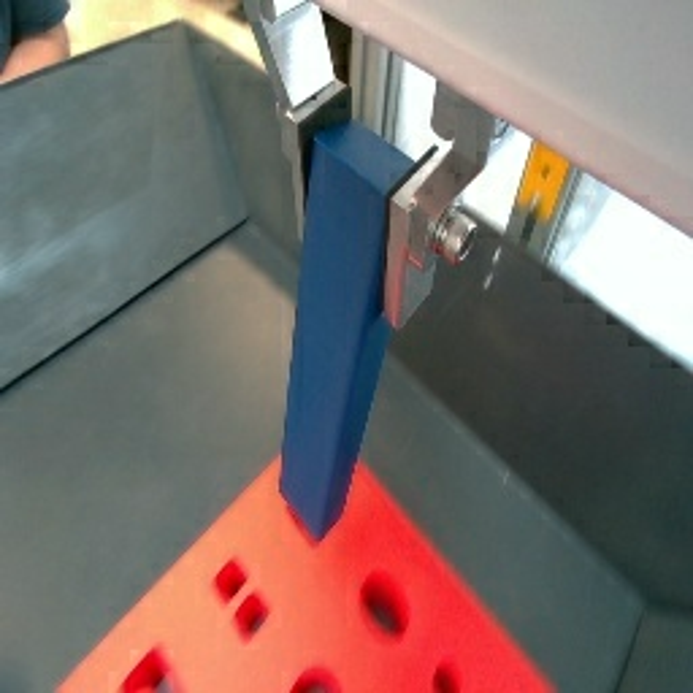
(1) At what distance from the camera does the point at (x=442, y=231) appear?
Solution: ~0.115 meters
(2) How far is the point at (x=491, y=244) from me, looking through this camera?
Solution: ~0.358 meters
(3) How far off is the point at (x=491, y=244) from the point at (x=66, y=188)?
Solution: ~0.451 meters
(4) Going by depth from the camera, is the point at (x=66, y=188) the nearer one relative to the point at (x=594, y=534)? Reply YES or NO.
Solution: NO
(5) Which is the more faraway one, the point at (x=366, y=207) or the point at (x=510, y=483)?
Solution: the point at (x=510, y=483)
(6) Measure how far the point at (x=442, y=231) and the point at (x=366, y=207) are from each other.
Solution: ~0.024 meters
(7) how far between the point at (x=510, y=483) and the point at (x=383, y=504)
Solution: ~0.144 meters
